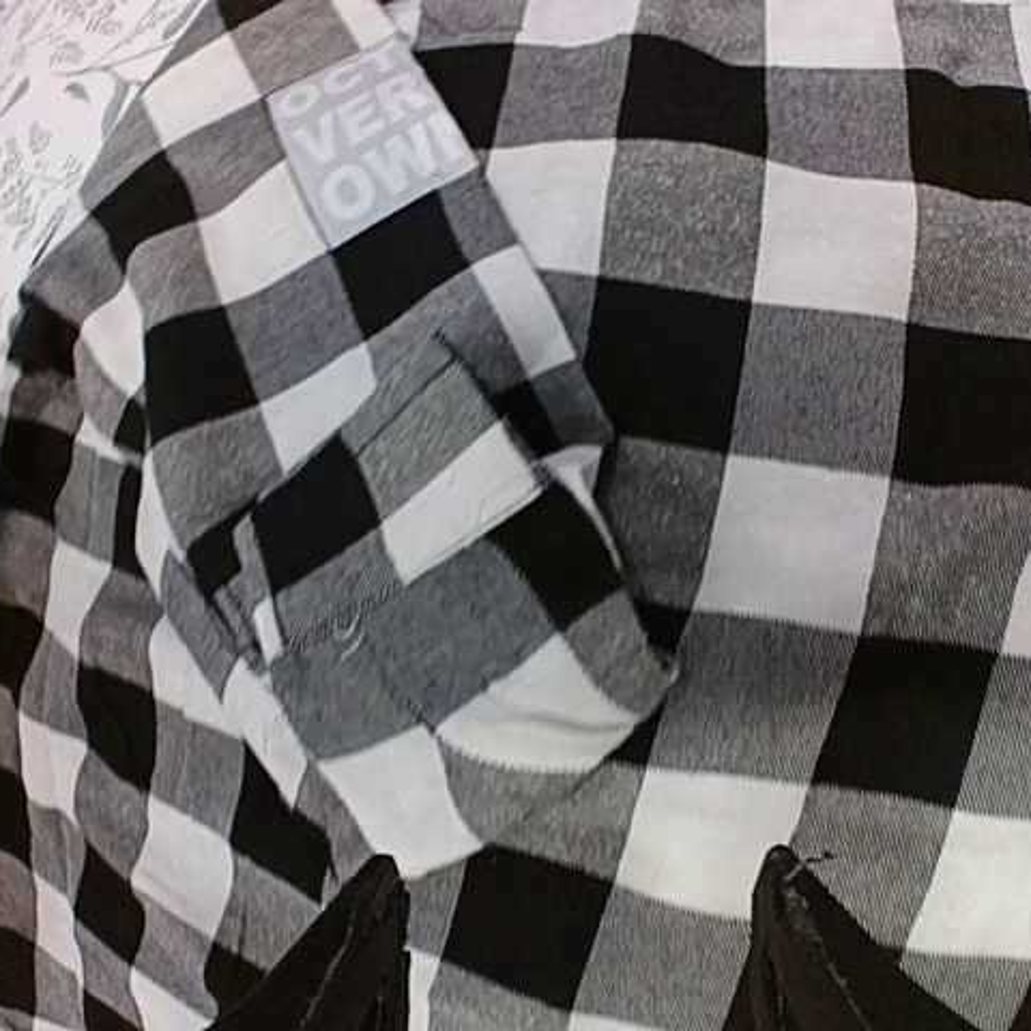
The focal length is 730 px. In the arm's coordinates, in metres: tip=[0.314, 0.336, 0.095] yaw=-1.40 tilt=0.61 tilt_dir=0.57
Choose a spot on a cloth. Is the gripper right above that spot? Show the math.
Cloth: pixel (888, 278)
Spot straight below the gripper: (662, 763)
Offset right in the picture ≈ 0.064 m
Offset up in the picture ≈ 0.116 m
Picture right, in the arm's axes = (cos(yaw), sin(yaw)) = (cos(-1.40), sin(-1.40)) = (0.170, -0.985)
Picture up, in the arm's axes = (-sin(yaw), cos(yaw)) = (0.985, 0.170)
Move = offset right × picture right + offset up × picture up = 0.064 × (0.170, -0.985) + 0.116 × (0.985, 0.170) = (0.125, -0.043) m
Goal = tip + move = (0.314, 0.336) + (0.125, -0.043) = (0.439, 0.293) m
Distance to move = √(0.125² + (-0.043)²) = 0.132 m
Lined up (within 0.02 m)? 0.132 ≥ 0.02, so no
